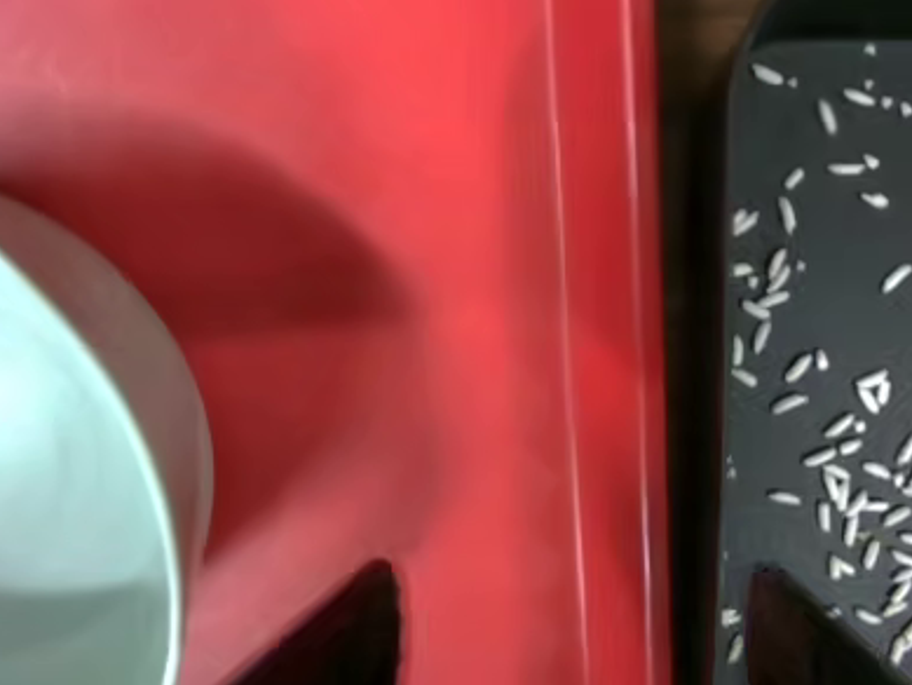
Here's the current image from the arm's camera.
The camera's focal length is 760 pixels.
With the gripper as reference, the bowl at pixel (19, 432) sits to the left.
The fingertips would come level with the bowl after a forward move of 0.040 m.
